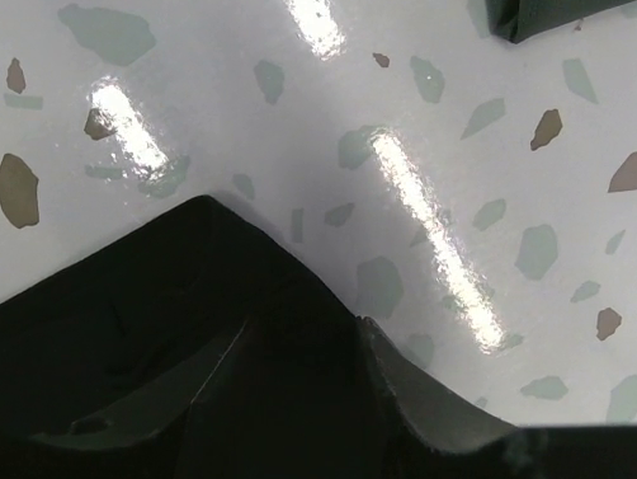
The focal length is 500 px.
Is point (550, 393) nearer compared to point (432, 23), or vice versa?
point (432, 23)

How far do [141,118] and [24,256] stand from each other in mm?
55

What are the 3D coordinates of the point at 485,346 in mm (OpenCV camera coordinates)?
(54, 35, 158)

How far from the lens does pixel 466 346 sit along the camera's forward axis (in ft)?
0.519

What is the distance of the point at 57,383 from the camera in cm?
15.7

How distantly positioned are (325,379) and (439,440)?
10.4cm

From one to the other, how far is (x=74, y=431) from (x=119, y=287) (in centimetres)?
8.3

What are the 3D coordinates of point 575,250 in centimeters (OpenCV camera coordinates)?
(8.0, 0.4, 15.1)

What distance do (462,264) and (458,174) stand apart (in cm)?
2.8

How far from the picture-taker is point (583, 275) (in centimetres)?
15.3

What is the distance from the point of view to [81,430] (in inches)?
2.79

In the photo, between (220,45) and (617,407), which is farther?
(617,407)

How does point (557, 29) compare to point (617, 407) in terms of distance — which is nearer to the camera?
point (557, 29)

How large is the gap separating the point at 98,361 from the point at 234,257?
0.054 metres

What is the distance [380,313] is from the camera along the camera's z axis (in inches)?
6.10

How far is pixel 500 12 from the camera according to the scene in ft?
0.432

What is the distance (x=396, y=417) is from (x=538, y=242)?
96mm

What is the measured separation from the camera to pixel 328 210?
0.481 feet

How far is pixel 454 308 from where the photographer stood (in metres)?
0.155

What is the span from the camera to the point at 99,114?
0.139m

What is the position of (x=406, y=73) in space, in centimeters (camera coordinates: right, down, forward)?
(2.5, -4.6, 13.7)
